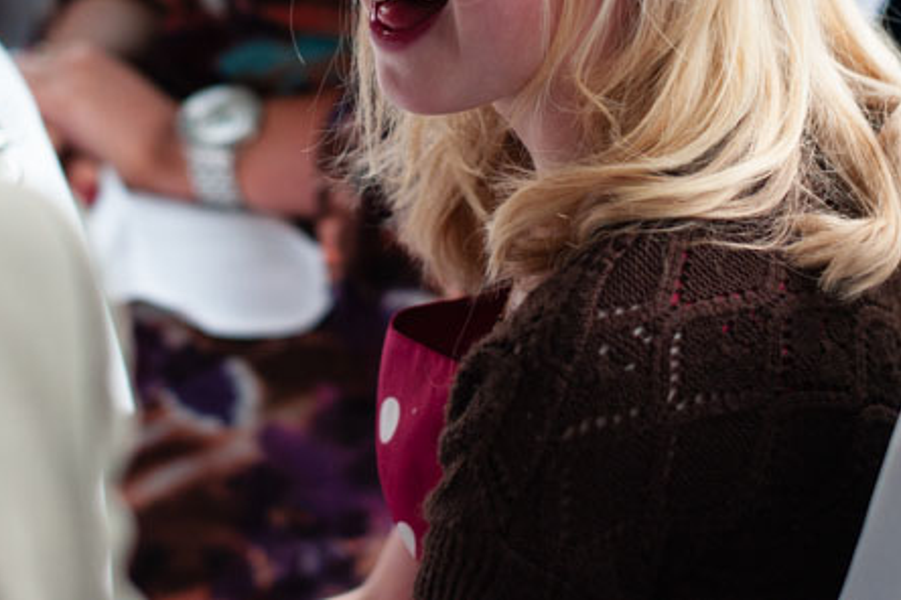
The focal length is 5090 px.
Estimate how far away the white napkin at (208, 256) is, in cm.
288.9
